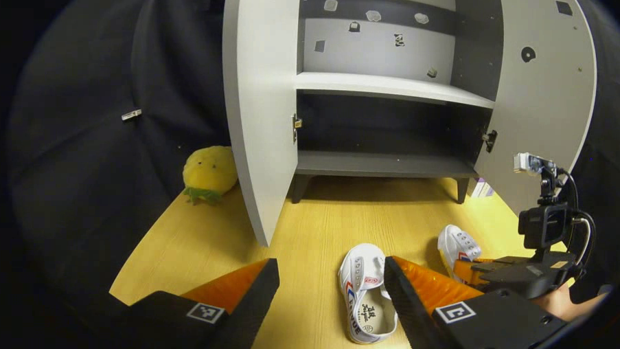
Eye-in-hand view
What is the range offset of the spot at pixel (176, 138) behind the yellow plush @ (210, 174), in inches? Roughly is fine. 12 inches
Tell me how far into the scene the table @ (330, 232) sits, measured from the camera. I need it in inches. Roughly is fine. 18 inches
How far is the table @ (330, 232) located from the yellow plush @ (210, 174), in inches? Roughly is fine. 13 inches
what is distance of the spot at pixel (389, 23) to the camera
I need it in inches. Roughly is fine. 19 inches
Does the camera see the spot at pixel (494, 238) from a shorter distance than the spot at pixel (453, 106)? yes
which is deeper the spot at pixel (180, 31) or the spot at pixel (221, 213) the spot at pixel (180, 31)
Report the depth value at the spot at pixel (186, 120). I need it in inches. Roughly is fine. 31 inches
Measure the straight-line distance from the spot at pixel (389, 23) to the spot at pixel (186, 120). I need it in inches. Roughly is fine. 34 inches
